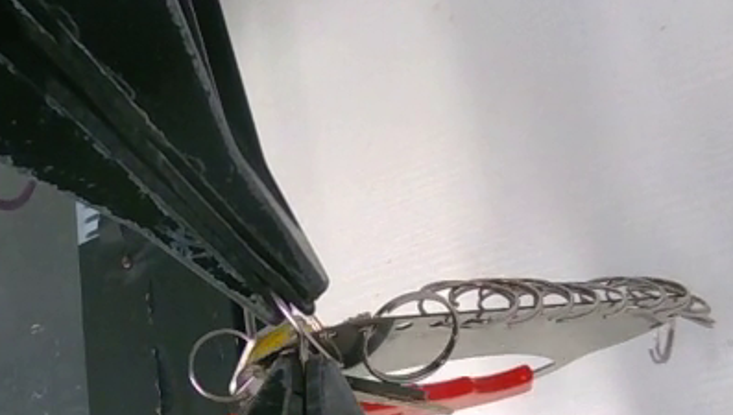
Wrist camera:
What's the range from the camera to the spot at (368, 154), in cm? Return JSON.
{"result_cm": 43.6}

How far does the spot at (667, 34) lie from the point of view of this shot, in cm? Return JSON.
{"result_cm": 36.8}

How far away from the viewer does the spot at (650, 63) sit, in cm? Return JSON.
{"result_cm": 36.9}

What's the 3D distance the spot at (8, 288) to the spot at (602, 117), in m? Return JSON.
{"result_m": 0.437}

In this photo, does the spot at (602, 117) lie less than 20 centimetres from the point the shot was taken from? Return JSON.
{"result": false}

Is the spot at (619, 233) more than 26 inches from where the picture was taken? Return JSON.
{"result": false}

